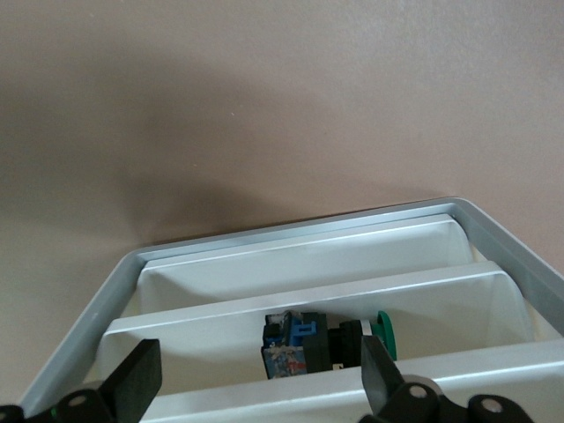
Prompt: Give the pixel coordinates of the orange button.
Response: not found

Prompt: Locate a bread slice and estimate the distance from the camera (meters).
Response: can't see any bread slice

